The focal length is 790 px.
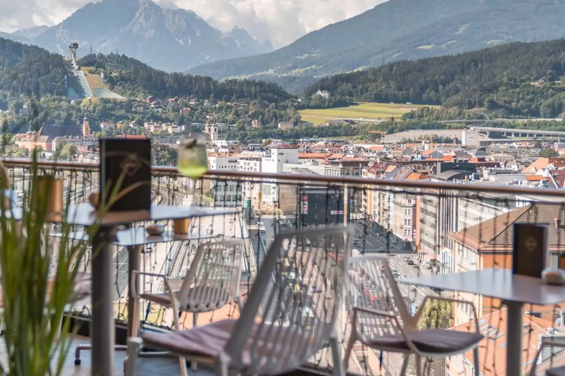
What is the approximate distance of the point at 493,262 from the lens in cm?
348

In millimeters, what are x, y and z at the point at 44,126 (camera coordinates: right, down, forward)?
(-598, -155, 2015)

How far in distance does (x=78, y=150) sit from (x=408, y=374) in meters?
2.59

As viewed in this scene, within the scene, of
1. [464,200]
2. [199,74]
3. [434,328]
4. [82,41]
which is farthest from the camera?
[82,41]

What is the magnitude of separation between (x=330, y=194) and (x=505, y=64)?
29.2m

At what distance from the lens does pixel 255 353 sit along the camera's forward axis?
2.56 meters

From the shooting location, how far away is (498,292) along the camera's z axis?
2.77 metres

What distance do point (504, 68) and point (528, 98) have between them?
1.61 meters

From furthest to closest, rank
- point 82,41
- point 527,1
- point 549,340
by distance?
point 527,1
point 82,41
point 549,340

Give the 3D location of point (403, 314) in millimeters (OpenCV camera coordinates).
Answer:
(531, 554, 3486)

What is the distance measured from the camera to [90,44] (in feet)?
91.1

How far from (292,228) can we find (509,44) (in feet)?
111

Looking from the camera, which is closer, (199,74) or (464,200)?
(464,200)

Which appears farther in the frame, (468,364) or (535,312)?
(535,312)

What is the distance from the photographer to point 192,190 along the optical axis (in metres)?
5.69

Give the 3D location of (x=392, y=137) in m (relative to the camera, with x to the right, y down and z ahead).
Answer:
(4.30, -1.98, 30.78)

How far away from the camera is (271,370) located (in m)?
2.59

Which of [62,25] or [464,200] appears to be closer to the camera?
[464,200]

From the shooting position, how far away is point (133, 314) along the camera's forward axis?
4.58m

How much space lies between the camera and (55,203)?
10.1 feet

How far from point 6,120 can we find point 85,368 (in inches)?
120

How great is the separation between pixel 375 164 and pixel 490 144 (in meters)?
12.5

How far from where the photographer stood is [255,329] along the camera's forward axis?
2.59 metres
